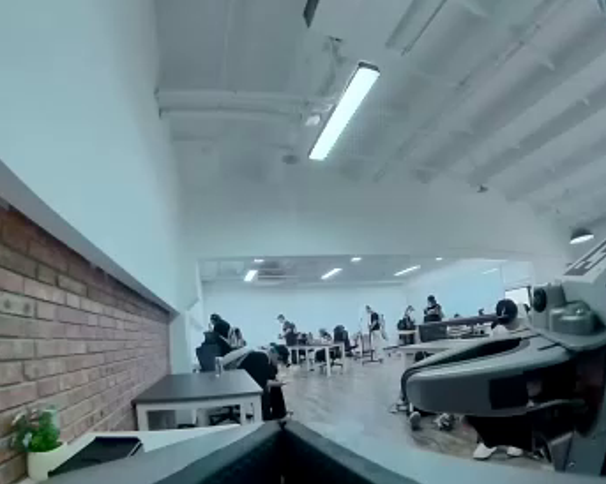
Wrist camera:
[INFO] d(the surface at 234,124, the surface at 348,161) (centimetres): 182.0
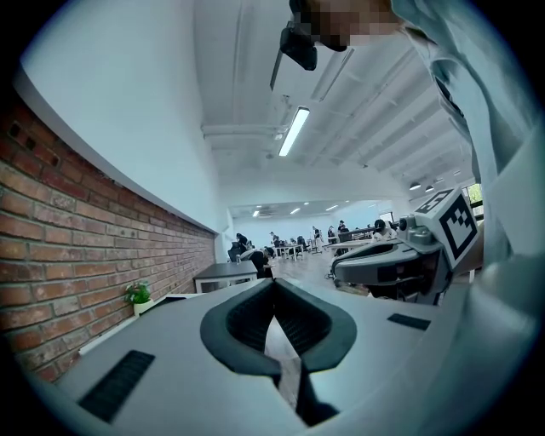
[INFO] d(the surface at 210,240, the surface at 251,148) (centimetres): 221.7
